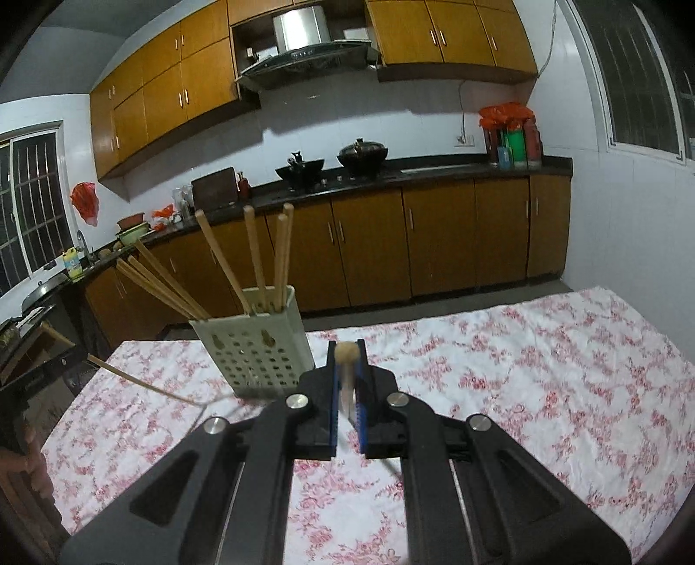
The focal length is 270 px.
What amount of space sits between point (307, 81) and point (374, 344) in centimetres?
194.7

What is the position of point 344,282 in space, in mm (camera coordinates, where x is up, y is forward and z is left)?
(5, 1577, 7)

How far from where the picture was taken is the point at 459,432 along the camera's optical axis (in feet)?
0.225

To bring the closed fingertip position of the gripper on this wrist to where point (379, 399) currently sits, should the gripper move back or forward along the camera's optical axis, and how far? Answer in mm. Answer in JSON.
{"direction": "back", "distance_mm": 46}

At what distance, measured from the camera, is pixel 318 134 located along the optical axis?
170.1 centimetres

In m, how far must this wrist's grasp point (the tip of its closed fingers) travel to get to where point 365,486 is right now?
0.185

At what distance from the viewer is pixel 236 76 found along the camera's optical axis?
3.966 ft

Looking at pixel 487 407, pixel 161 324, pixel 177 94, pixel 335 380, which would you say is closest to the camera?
pixel 335 380

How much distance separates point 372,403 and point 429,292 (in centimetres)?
158.0

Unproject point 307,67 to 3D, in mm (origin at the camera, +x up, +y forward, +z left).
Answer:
(1371, 1269, 244)

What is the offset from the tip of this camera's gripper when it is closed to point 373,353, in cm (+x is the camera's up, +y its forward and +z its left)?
(-7.1, 26.8, -4.1)

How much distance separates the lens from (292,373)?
32.1cm

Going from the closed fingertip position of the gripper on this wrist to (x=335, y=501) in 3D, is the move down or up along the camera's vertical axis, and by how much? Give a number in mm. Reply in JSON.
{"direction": "down", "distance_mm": 178}

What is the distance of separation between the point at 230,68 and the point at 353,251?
1461mm

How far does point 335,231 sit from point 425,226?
0.492 m

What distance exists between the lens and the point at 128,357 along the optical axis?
1.536ft

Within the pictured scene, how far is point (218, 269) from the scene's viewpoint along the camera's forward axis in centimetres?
157.6

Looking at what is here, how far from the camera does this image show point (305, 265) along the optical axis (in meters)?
1.540

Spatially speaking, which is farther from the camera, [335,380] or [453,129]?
[453,129]

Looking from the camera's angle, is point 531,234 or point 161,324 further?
point 161,324

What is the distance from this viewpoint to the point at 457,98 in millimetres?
1496

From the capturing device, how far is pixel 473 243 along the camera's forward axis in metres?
1.413

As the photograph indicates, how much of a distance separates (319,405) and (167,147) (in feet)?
8.354

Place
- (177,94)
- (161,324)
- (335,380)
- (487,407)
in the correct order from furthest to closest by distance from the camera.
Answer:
1. (161,324)
2. (177,94)
3. (487,407)
4. (335,380)

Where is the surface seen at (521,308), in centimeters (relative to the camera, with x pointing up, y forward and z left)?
(-4.7, 41.4, -32.3)

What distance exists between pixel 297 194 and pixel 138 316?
57.49 inches

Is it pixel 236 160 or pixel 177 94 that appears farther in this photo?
pixel 236 160
